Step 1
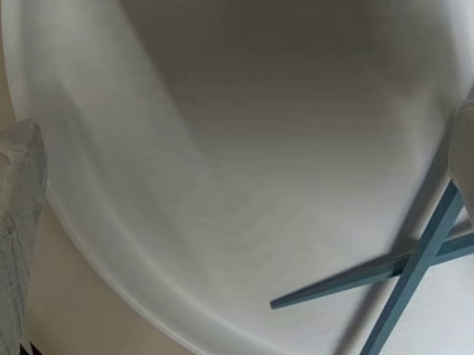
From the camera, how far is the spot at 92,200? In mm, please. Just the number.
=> 178
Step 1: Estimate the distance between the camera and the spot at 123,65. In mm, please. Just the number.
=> 153
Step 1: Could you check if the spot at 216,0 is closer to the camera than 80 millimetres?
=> no
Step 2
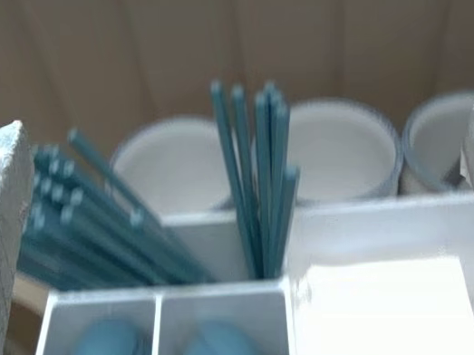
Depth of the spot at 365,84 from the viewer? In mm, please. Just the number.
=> 495
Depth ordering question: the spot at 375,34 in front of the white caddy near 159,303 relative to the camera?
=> no
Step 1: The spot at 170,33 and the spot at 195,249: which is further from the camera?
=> spot at 195,249
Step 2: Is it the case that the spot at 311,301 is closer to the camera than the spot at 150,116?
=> yes
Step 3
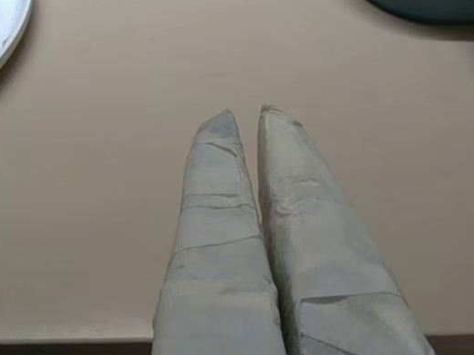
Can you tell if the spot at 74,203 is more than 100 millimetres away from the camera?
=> yes
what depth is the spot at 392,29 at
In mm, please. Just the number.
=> 338
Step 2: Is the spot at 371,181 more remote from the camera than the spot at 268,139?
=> yes
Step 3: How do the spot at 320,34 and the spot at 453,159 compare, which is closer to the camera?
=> spot at 453,159
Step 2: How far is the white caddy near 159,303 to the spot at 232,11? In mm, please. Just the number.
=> 215
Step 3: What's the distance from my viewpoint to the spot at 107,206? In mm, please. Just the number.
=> 254
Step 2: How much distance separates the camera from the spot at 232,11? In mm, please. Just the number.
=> 425
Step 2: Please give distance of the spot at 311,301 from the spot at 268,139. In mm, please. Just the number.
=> 156
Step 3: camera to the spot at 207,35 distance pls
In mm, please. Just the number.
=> 326
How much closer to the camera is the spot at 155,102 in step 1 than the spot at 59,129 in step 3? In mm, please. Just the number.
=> 120
